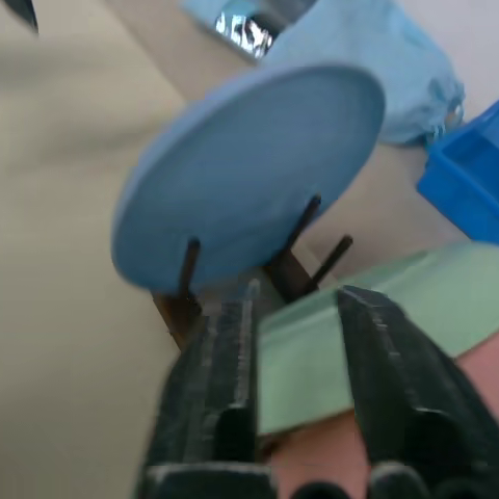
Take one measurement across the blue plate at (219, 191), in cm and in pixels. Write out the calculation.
True size ≈ 17.1 cm
Endpoints: (122, 276), (360, 69)
Apparent size = √((360 − 122)² + (276 − 69)²) = 315 px
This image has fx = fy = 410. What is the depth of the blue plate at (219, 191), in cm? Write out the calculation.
Depth = focal length × true size ÷ apparent size = 410 × 17.1 ÷ 315 = 22.3 cm
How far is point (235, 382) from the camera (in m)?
0.063
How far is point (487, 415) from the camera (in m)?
0.063
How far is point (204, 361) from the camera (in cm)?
6.8
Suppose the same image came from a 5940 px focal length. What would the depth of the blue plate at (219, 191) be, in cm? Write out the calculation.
Depth = focal length × true size ÷ apparent size = 5940 × 17.1 ÷ 315 = 322.5 cm
